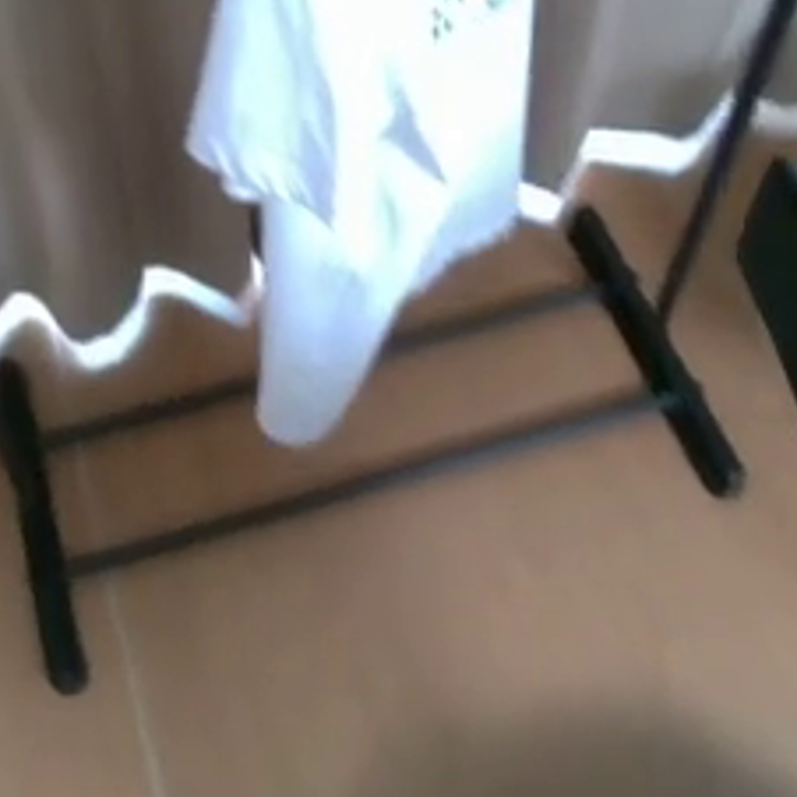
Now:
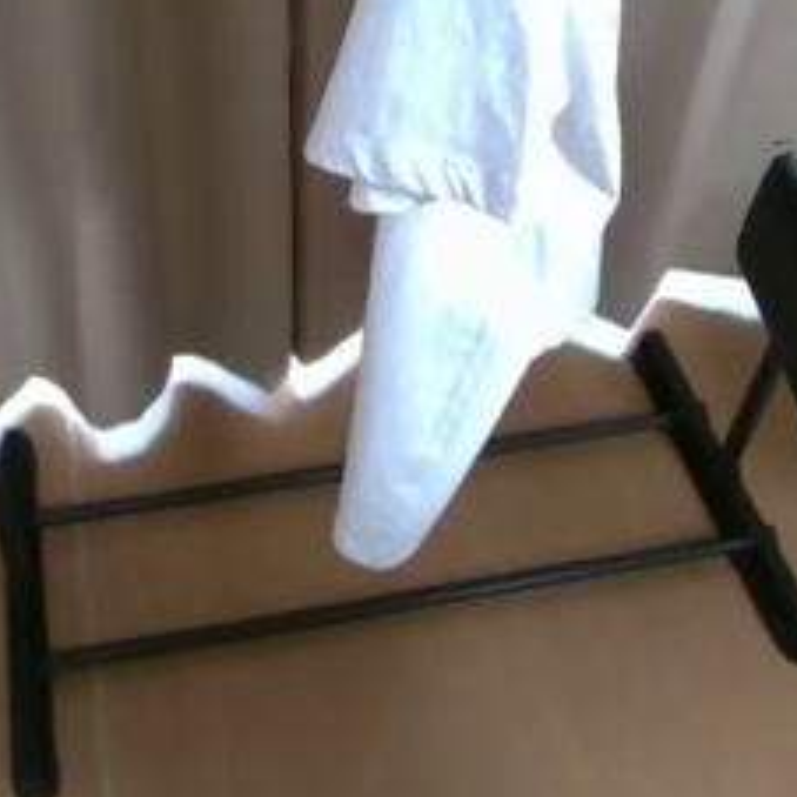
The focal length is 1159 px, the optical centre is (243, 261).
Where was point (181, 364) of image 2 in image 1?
[152, 277]
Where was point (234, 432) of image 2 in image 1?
[208, 336]
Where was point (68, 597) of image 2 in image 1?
[76, 508]
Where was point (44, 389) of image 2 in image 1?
[26, 304]
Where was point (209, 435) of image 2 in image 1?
[186, 341]
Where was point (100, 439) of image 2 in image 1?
[83, 353]
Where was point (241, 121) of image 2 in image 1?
[186, 69]
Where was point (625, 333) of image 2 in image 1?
[557, 199]
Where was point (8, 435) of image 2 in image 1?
[0, 364]
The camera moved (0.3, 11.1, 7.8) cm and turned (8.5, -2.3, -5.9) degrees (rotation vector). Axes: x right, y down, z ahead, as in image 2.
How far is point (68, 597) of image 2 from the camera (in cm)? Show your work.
Match in image 1: (76, 508)
Lens distortion: small
Corrected for the turn = (76, 508) rotated by (-8.5, 2.3, 5.9) degrees = (83, 676)
Parallax in y = 676 - 597 = 79 px
Pixels from centre = 676 - 261 = 415 px
Depth = (focal length * move down - pixels from centre * move ahead) / parallax = (1159 * 11.1 - 415 * 7.8) / 79 = (12864.9 - 3237) / 79 = 9627.9 / 79 = 121.9 cm
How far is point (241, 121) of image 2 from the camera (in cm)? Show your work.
Match in image 1: (186, 69)
Lens distortion: small
Corrected for the turn = (186, 69) rotated by (-8.5, 2.3, 5.9) degrees = (244, 240)
Parallax in y = 240 - 121 = 119 px
Pixels from centre = 240 - 261 = -21 px
Depth = (focal length * move down - pixels from centre * move ahead) / parallax = (1159 * 11.1 - (-21) * 7.8) / 119 = (12864.9 - (-163.8)) / 119 = 13028.7 / 119 = 109.5 cm
